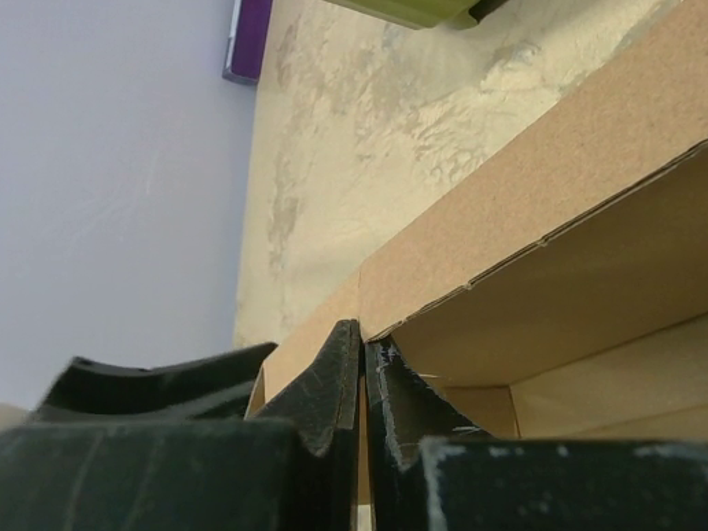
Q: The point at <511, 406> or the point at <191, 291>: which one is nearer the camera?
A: The point at <511, 406>
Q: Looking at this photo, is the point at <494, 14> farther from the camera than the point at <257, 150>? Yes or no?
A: No
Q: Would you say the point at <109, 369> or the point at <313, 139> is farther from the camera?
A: The point at <313, 139>
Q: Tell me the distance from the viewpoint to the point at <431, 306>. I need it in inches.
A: 4.6 inches
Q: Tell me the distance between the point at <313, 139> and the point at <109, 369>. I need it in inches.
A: 12.2 inches
